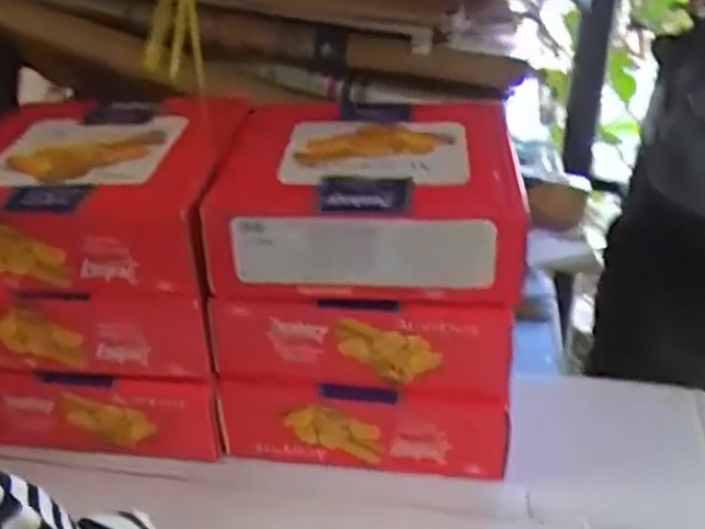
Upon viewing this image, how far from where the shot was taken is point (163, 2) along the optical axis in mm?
950

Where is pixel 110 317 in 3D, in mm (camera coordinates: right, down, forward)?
(-219, 48, 752)

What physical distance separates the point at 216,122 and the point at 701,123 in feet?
1.959

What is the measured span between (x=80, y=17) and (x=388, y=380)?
21.56 inches

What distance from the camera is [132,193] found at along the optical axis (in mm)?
730

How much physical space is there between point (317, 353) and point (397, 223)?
15.5cm

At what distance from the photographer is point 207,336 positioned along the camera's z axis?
0.762 m

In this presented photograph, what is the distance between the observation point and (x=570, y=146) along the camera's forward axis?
52.54 inches

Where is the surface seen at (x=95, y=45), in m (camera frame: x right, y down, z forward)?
(-0.291, -0.248, 0.945)

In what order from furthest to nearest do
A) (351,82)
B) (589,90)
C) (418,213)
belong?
(589,90) → (351,82) → (418,213)

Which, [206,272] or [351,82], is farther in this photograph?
[351,82]

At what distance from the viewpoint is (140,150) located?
809mm

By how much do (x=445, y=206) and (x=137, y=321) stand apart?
294 mm

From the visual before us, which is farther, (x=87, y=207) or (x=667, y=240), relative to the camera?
(x=667, y=240)

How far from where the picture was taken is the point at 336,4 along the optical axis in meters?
0.930

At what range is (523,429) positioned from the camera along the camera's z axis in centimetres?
80.9

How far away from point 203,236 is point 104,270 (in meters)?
0.098

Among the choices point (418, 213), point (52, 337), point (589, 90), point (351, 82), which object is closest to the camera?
point (418, 213)

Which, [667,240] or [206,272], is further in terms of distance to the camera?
[667,240]

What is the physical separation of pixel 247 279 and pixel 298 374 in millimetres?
110

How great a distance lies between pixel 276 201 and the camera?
0.710 meters

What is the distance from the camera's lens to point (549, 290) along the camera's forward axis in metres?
1.267

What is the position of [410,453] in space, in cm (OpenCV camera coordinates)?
(5.4, 17.6, 78.3)
